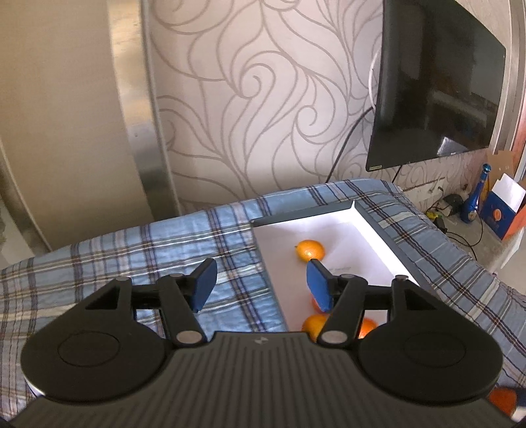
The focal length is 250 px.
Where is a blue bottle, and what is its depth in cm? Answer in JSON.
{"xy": [473, 197], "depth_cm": 84.6}
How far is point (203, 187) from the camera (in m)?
0.531
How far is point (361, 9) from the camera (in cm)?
39.6
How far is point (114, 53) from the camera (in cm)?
26.9
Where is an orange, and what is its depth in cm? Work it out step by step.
Position in the image: (310, 250)
Endpoints: (295, 252), (324, 248)
Apparent size = sqrt((324 - 295)^2 + (252 - 248)^2) = 29 px
Physical size ≈ 3.8 cm
Distance = focal length * physical size / apparent size = 250 * 3.8 / 29 = 32.8 cm
